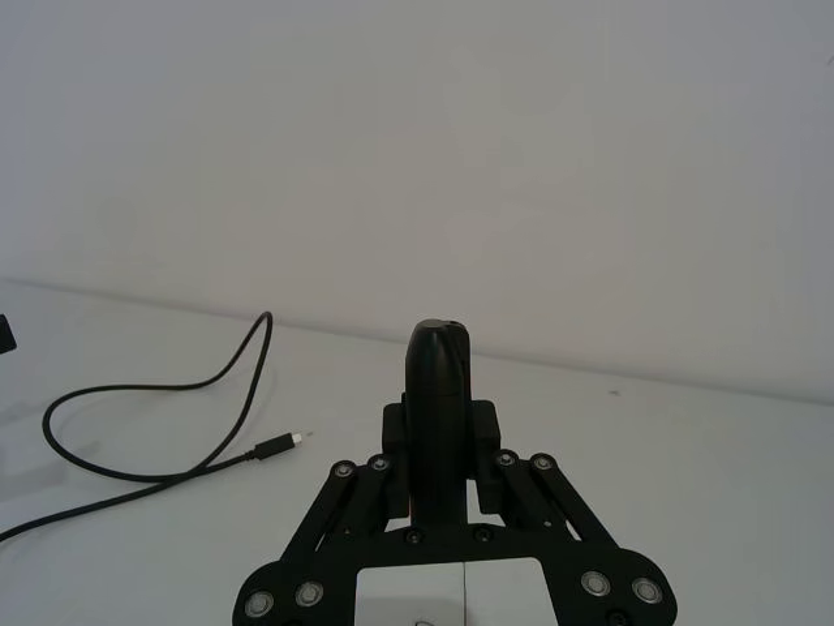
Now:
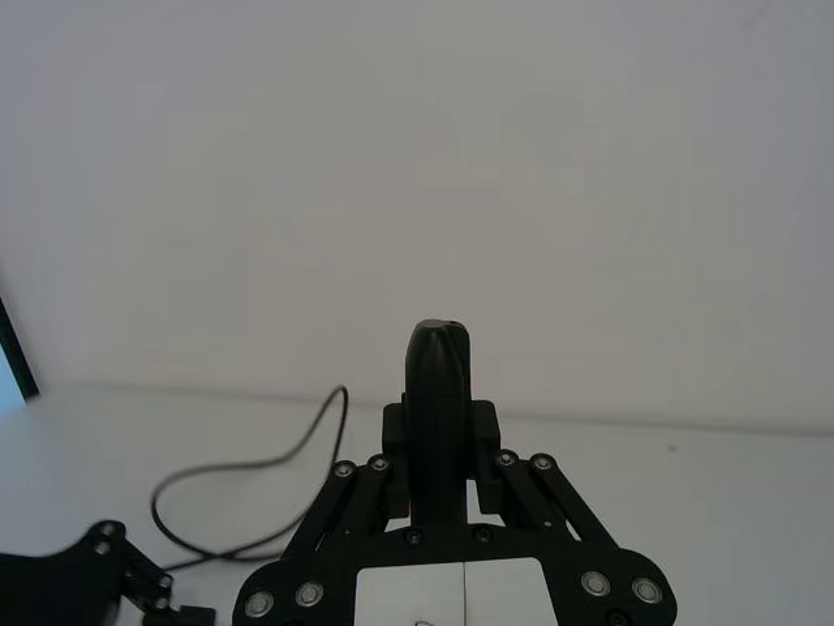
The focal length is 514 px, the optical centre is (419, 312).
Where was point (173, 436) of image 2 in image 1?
[83, 354]
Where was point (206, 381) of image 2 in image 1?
[125, 303]
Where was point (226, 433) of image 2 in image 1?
[142, 355]
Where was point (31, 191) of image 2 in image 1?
out of view
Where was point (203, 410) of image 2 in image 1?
[119, 330]
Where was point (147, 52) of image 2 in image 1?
out of view
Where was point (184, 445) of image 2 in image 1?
[94, 364]
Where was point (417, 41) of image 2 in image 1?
out of view
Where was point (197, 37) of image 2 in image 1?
out of view
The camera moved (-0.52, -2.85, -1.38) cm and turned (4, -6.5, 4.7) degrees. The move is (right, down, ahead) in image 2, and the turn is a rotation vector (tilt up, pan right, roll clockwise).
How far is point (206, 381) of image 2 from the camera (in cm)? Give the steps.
In image 1: (125, 303)
Lens distortion: small
Without the rotation = (125, 303) rotated by (-4, 6.5, -4.7) degrees = (199, 359)
Disparity in y = 359 - 381 = -22 px
Pixels from centre = 359 - 312 = 47 px
Depth = (focal length * move down - pixels from centre * move ahead) / disparity = (514 * (-2.85) - 47 * (-1.38)) / (-22) = (-1464.9 - (-64.86)) / (-22) = -1400.04 / (-22) = 63.6 cm
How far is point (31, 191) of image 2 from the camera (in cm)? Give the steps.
In image 1: out of view, so can't triangulate
Depth ~ 55.6 cm
